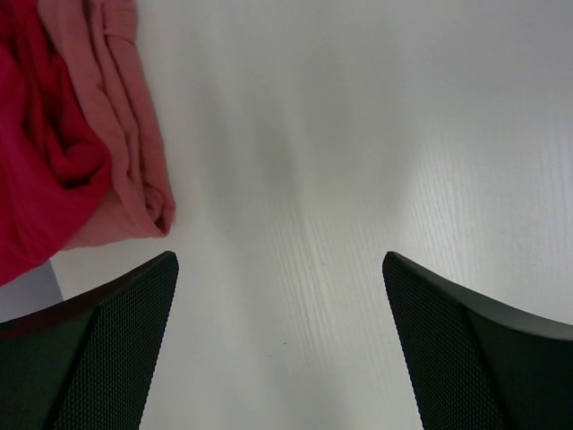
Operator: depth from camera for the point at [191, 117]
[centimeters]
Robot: Looks like 28.3cm.
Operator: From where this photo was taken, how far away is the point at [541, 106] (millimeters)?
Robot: Its depth is about 220mm.
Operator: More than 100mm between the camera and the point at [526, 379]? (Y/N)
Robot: N
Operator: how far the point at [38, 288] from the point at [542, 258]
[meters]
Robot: Estimated: 0.457m.
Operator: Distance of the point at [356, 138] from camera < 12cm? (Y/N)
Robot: N
